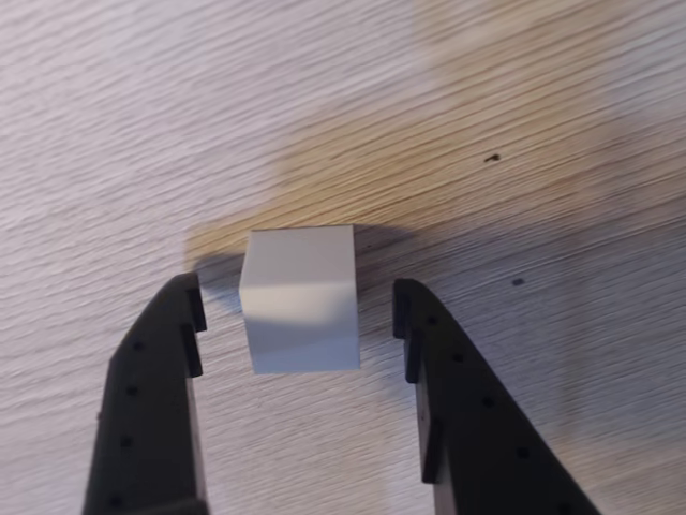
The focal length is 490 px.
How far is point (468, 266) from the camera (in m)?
0.135
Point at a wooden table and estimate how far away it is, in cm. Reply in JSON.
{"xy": [515, 129], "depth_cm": 12.0}
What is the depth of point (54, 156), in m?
0.118
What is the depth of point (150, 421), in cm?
7.4
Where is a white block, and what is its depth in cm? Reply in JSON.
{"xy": [301, 299], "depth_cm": 10.7}
